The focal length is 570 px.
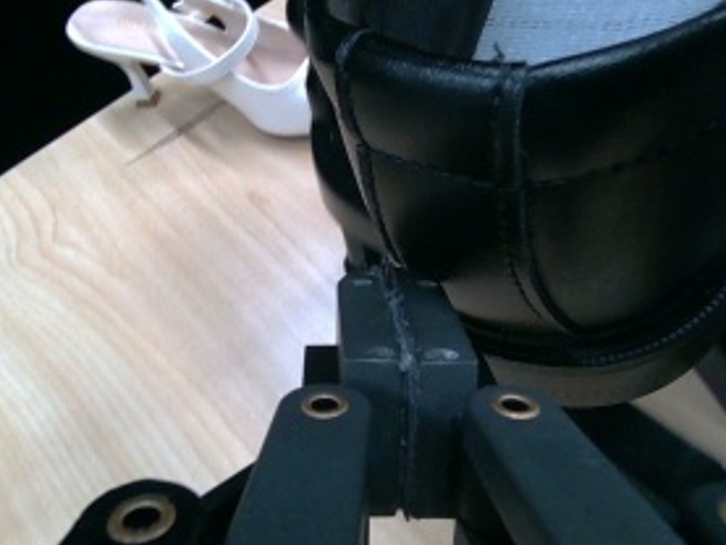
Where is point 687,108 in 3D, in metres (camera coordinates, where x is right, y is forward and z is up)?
(0.047, 0.085, 0.024)

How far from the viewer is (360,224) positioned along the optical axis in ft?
0.622

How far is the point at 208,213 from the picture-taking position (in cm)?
34.4

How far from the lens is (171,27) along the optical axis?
0.343 meters

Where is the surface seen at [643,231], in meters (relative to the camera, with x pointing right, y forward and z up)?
(0.050, 0.104, 0.007)

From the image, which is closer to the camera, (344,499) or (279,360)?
(344,499)

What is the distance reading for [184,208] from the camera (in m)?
0.350

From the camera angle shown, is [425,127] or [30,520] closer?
[425,127]

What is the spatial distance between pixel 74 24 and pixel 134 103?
70 millimetres

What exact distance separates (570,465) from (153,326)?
0.276m

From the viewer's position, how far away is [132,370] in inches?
11.33

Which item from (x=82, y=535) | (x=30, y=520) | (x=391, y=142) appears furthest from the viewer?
(x=30, y=520)

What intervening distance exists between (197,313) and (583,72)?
258 millimetres

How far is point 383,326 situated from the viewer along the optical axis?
8.9 centimetres

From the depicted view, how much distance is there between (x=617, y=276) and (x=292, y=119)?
274mm

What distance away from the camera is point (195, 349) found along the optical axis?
0.950 ft

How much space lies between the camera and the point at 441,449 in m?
0.082

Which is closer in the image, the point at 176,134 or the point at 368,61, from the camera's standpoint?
the point at 368,61

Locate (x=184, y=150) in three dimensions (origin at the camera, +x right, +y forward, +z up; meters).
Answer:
(-0.121, 0.382, 0.082)

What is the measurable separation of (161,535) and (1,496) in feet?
0.880

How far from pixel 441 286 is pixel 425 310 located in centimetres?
1.1

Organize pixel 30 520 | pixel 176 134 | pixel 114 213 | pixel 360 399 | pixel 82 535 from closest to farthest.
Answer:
pixel 82 535 → pixel 360 399 → pixel 30 520 → pixel 114 213 → pixel 176 134

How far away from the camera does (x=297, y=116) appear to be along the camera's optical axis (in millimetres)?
351
